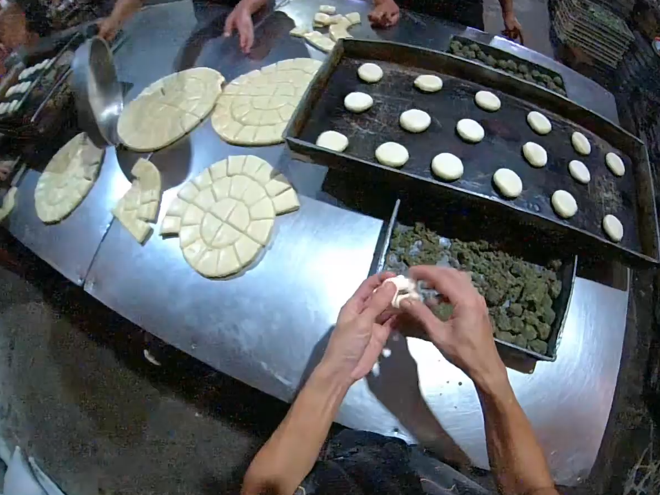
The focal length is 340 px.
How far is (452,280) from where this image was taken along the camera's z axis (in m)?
0.38

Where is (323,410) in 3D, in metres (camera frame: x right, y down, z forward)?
(-0.009, 0.200, 0.388)

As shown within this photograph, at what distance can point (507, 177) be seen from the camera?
0.59 meters

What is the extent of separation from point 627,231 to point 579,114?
0.34m

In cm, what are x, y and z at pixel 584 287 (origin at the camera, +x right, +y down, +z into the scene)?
(53.6, 7.0, 57.4)

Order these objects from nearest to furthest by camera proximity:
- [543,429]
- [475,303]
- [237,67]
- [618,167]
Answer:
[475,303] → [543,429] → [618,167] → [237,67]

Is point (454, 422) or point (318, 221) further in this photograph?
point (318, 221)

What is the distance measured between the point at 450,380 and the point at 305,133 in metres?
0.55

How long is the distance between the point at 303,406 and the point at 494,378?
22.8 cm

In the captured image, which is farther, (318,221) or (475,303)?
(318,221)

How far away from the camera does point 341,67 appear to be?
2.384ft

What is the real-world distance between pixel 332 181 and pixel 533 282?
0.46 metres

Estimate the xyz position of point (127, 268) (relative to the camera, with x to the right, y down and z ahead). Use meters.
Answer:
(-0.460, 0.038, 0.678)

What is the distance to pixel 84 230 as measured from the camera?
2.443 feet

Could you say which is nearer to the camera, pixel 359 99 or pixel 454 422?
pixel 454 422

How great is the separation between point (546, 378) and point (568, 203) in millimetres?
348

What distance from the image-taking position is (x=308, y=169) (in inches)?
28.89

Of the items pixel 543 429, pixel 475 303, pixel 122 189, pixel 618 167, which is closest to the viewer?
pixel 475 303

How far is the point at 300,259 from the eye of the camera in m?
0.66

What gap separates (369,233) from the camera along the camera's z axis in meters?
0.67

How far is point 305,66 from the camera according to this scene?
86.5 centimetres

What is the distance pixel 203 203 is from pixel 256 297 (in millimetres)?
245

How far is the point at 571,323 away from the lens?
1.812ft
